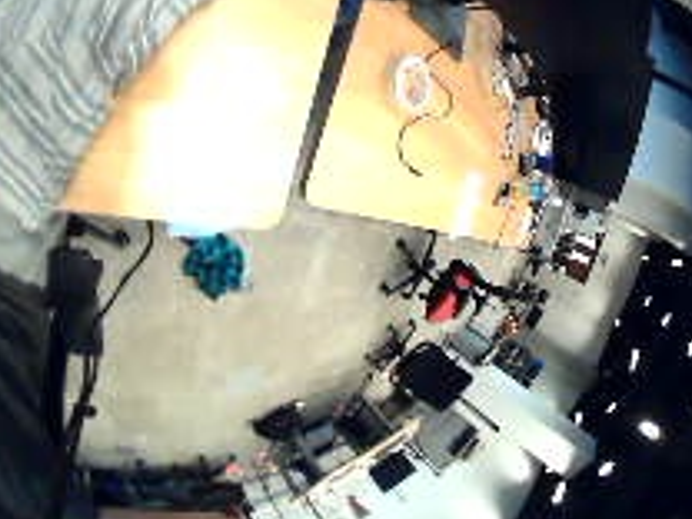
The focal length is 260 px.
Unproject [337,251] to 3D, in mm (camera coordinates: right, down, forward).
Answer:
(-50, -51, 1643)

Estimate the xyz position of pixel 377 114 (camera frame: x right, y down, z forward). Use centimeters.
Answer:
(6.9, -26.4, 43.7)

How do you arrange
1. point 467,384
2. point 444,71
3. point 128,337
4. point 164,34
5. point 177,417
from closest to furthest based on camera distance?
point 164,34 < point 444,71 < point 128,337 < point 177,417 < point 467,384

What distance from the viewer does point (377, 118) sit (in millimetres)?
439

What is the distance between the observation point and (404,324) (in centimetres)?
260.2

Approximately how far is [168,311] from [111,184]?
1149 mm

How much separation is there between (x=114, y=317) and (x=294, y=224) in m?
1.055

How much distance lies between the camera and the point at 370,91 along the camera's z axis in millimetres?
404

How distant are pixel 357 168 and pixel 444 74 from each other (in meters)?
0.345

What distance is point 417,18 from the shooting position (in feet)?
1.242

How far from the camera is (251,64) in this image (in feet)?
0.771

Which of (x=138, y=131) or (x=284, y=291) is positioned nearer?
(x=138, y=131)

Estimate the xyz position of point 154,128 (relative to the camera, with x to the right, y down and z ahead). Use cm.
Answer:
(-20.3, -14.1, 20.3)

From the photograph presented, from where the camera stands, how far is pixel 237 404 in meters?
1.641

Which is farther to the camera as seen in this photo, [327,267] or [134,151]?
[327,267]

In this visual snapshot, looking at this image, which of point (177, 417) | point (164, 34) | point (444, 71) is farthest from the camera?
point (177, 417)

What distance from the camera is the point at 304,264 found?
150.9 cm

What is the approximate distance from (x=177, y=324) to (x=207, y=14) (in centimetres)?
136.7

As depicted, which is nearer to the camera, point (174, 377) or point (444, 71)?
point (444, 71)

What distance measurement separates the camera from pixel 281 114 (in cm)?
28.7

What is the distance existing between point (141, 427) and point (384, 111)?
2161 mm

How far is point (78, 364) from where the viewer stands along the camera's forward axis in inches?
33.00

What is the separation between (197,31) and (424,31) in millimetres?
476
